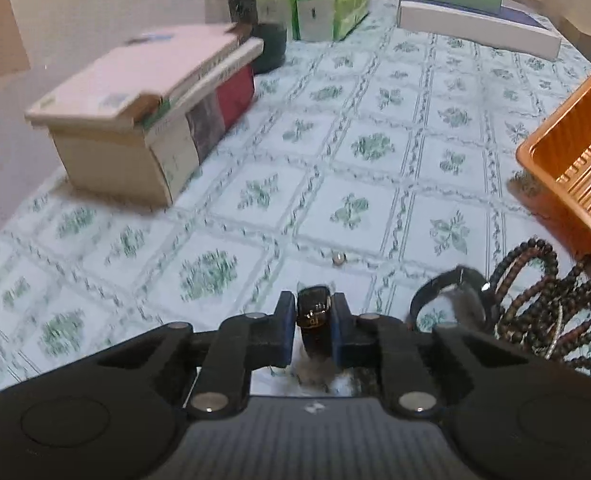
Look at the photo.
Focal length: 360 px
[INFO] line length the point at column 147, row 221 to the orange plastic tray at column 557, row 136: 0.410 m
[INFO] distance from camera to the orange plastic tray at column 557, row 136: 0.273 m
[INFO] the green-patterned tablecloth at column 276, row 179 ↔ the point at column 224, row 337 distance: 0.258 m
